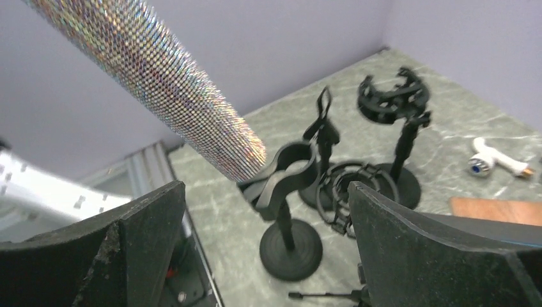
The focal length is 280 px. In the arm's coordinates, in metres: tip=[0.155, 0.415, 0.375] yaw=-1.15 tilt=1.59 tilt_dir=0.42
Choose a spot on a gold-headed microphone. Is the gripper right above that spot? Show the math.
Gold-headed microphone: at (116, 30)
Where the gripper would land: below the image
Offset right in the image: about -0.063 m
Offset up in the image: about 0.050 m
Image right, in the arm's axes = (cos(yaw), sin(yaw)) = (cos(-1.15), sin(-1.15)) = (0.408, -0.913)
Image up, in the arm's axes = (-sin(yaw), cos(yaw)) = (0.913, 0.408)
Move = offset right * image right + offset up * image up = -0.063 * (0.408, -0.913) + 0.050 * (0.913, 0.408) = (0.020, 0.078) m
New position = tip + move = (0.155, 0.415) + (0.020, 0.078) = (0.175, 0.493) m
Distance to move = sqrt(0.020^2 + 0.078^2) = 0.081 m
Lined up (within 0.02 m)? 0.081 >= 0.02, so no
